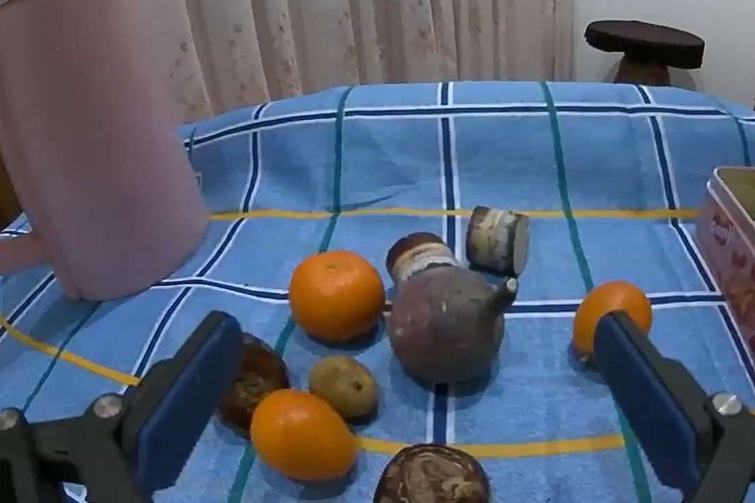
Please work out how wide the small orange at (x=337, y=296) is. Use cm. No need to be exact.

Just about 4 cm.

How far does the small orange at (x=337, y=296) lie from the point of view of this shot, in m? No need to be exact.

About 0.18 m.

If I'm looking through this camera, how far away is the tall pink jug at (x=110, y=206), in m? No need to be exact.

That's 0.21 m.

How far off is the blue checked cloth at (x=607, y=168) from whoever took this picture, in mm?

272 mm.

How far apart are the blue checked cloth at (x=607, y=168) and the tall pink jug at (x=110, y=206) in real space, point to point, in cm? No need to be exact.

Just about 33 cm.

